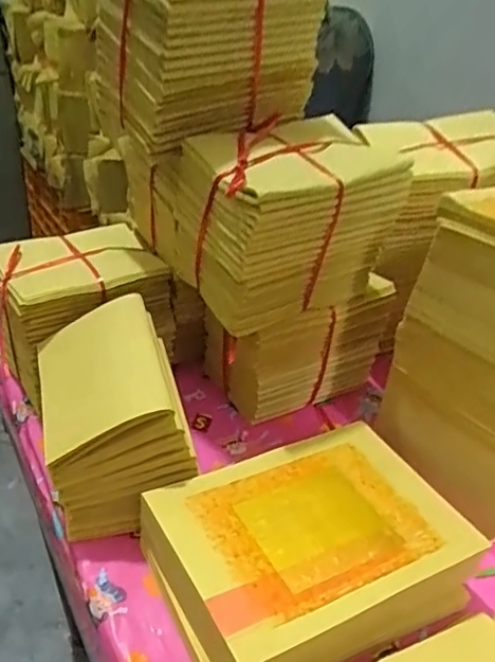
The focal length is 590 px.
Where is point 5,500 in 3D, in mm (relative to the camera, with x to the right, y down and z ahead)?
(-603, 421, 1386)

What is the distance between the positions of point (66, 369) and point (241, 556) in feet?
0.865

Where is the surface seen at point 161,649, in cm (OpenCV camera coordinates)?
(-6.5, 24.0, 41.3)

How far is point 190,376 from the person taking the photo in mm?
688

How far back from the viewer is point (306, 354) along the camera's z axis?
23.81 inches

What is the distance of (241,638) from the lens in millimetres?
365

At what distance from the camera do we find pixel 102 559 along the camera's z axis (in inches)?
18.72

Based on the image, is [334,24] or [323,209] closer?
[323,209]

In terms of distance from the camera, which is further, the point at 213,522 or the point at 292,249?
the point at 292,249

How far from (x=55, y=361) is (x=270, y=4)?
0.351 meters

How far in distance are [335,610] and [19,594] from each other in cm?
103.6

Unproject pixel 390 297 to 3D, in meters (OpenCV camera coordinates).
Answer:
(0.145, -0.031, 0.626)

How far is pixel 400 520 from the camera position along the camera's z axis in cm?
46.9

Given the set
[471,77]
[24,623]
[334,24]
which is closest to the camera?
[24,623]

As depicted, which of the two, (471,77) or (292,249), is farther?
(471,77)

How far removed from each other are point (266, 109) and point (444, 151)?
0.191 metres

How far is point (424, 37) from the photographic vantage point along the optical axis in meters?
1.805

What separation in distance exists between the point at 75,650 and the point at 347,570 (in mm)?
946

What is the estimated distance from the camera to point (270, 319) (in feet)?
1.785

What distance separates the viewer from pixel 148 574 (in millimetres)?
462

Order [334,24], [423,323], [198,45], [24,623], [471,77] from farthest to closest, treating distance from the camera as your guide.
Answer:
1. [471,77]
2. [334,24]
3. [24,623]
4. [423,323]
5. [198,45]

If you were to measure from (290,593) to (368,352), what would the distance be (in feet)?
1.045

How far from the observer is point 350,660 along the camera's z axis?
1.384 feet
